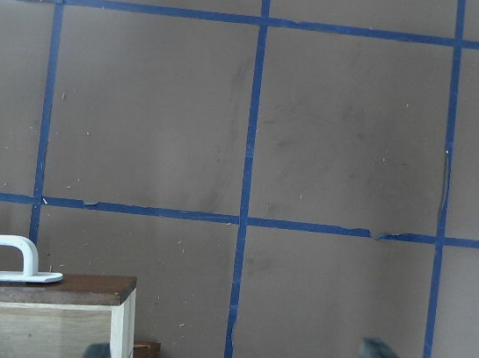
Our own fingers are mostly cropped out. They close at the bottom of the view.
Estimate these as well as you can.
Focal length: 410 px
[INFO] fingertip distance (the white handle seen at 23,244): 25.8 cm
